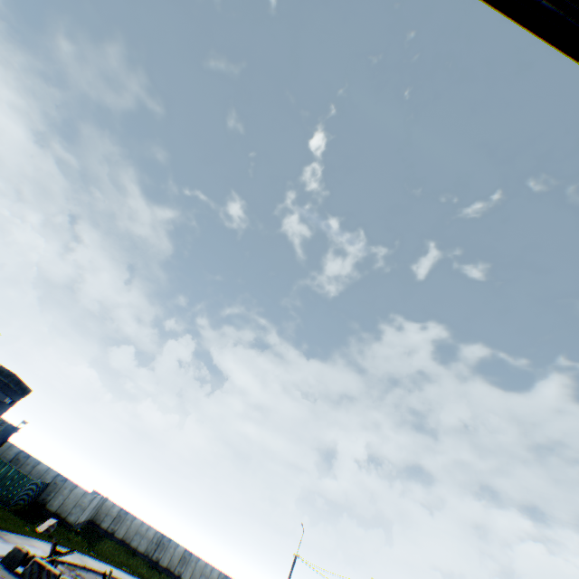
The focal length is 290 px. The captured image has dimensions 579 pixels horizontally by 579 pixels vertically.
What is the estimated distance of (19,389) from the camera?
68.1 ft

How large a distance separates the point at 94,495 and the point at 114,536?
13.4m

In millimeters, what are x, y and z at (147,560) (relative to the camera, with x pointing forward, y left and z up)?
(40031, 19578, -37467)

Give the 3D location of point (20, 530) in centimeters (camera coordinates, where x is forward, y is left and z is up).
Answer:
(2212, 2057, -1843)

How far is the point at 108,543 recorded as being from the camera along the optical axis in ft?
115

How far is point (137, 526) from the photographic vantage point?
4147 centimetres

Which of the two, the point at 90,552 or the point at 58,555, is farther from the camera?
the point at 90,552

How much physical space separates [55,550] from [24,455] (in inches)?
801

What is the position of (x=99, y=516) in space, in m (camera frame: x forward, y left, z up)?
(40.66, 26.74, -31.83)

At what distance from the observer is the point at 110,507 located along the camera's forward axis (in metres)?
41.6

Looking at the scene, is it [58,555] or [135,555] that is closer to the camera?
[58,555]

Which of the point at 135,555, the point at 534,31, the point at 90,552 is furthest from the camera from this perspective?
the point at 135,555

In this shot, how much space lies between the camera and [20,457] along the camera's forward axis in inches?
1267

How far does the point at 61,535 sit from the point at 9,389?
1873cm

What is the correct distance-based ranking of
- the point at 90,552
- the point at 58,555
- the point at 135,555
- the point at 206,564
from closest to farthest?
the point at 58,555
the point at 90,552
the point at 135,555
the point at 206,564

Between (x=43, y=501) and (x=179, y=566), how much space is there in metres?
22.0

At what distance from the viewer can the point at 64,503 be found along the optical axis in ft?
103

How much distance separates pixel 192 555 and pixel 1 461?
2987 cm

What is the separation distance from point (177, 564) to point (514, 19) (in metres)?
60.4

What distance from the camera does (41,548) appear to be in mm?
21031

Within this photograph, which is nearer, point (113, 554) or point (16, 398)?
point (16, 398)

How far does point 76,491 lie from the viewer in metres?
32.3

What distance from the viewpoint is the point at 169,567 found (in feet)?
133
